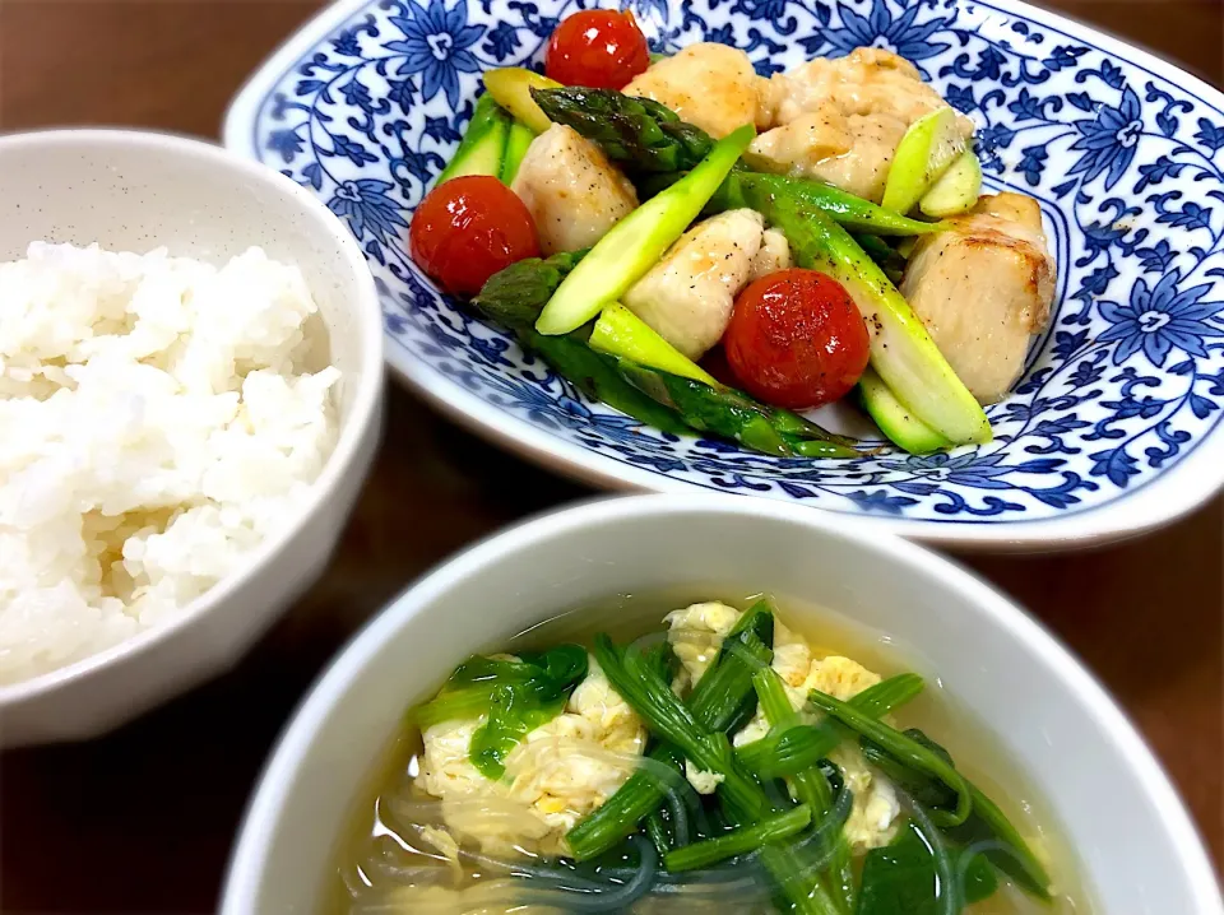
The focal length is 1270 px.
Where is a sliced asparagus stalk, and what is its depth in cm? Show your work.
Position in the image: (638, 241)
Edges: (541, 333), (752, 129)
Span in the image = sqrt((752 - 541)^2 + (333 - 129)^2) = 293 px
Physical span: about 5.5 cm
Distance from the camera = focal length * physical span / span in the image = 1270 * 5.5 / 293 = 23.8 cm
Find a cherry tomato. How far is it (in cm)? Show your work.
Position in the image: (796, 339)
Edges: (733, 310), (862, 370)
Span in the image = sqrt((862 - 733)^2 + (370 - 310)^2) = 142 px
Physical span: about 2.6 cm
Distance from the camera = focal length * physical span / span in the image = 1270 * 2.6 / 142 = 23.3 cm
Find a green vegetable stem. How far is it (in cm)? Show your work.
Position in the image: (644, 381)
Edges: (483, 289), (858, 454)
Span in the image = sqrt((858 - 483)^2 + (454 - 289)^2) = 410 px
Physical span: about 7.5 cm
Distance from the camera = focal length * physical span / span in the image = 1270 * 7.5 / 410 = 23.2 cm
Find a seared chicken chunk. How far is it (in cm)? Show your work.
Position in the image: (844, 119)
Edges: (750, 152), (939, 93)
Span in the image = sqrt((939 - 750)^2 + (152 - 93)^2) = 198 px
Physical span: about 4.1 cm
Distance from the camera = focal length * physical span / span in the image = 1270 * 4.1 / 198 = 26.3 cm
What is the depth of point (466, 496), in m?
0.215
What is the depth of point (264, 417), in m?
0.183
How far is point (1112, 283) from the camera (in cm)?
24.9
